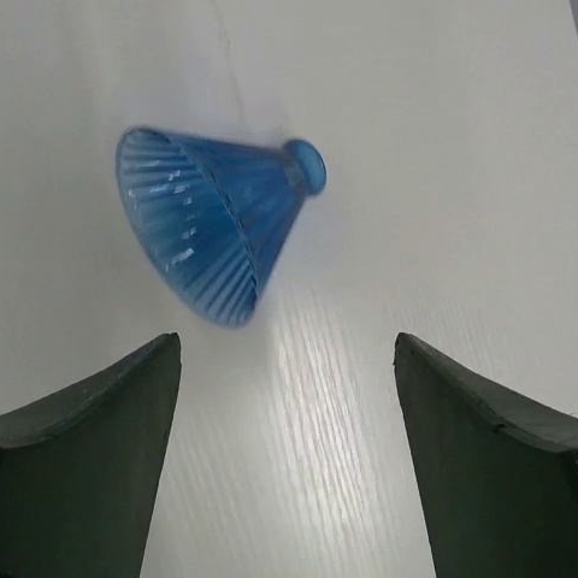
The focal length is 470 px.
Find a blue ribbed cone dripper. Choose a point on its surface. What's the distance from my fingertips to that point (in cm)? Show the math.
Where the fingertips would meet: at (285, 345), depth: about 14.9 cm
Blue ribbed cone dripper: at (210, 219), depth: about 23.7 cm
Ahead = object depth - fingertip depth = 23.7 - 14.9 = 8.8 cm
Right of the fingertips: about -3.9 cm
Down from the fingertips: about -5.3 cm
Total distance = sqrt(ahead^2 + right^2 + down^2) = sqrt(8.8^2 + (-3.9)^2 + (-5.3)^2) = 11.0 cm
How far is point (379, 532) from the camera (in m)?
0.268
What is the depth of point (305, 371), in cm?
26.0
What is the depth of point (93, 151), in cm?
23.8
